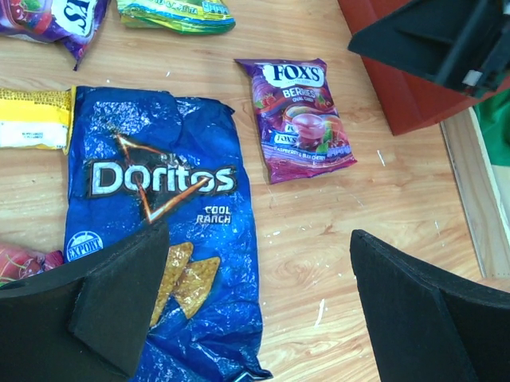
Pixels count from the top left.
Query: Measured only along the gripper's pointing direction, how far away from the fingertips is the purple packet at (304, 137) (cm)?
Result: 21.9 cm
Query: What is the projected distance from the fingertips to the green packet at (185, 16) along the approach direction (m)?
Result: 0.290 m
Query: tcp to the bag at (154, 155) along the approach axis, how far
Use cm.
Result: 13.7 cm
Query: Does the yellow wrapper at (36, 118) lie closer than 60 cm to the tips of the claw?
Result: Yes
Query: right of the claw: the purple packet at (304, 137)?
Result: Yes
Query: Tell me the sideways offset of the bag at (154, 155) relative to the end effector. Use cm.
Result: Left: 10.4 cm
